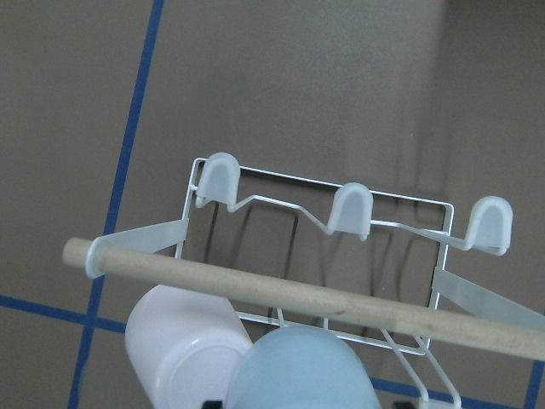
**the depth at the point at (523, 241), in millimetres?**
About 345 mm

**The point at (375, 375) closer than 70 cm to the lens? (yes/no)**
Yes

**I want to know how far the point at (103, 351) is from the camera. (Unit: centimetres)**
About 35.9 cm

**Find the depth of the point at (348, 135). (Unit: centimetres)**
About 35.0 cm

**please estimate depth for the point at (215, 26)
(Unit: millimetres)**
About 354 mm

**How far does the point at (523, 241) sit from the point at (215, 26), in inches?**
About 13.1 in

